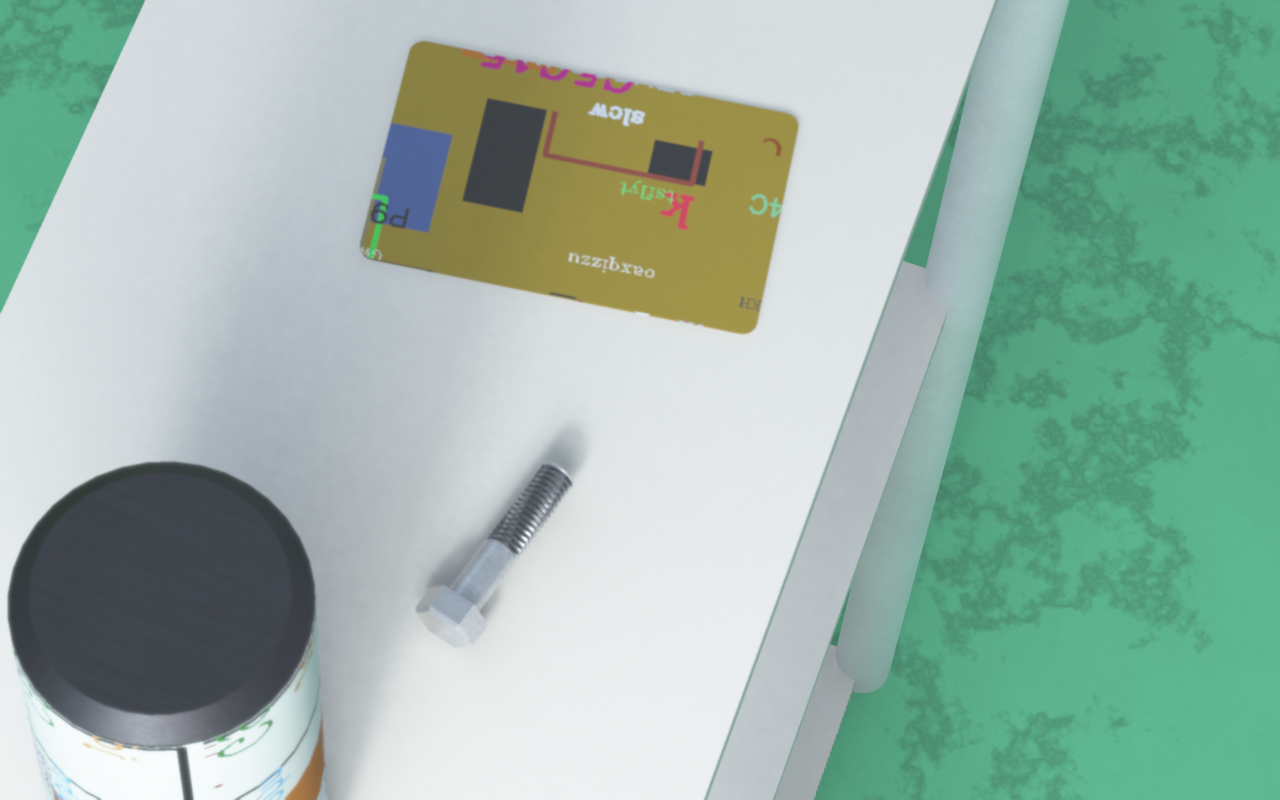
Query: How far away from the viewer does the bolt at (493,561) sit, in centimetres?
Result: 89.7 cm
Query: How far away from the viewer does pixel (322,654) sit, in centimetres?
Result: 89.8 cm
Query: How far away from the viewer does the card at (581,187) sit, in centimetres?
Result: 94.4 cm
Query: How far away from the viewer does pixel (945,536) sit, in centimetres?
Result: 157.3 cm
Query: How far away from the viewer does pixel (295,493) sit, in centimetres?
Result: 91.2 cm
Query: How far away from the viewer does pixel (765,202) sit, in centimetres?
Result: 94.5 cm
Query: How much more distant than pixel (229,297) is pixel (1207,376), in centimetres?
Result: 67.4 cm
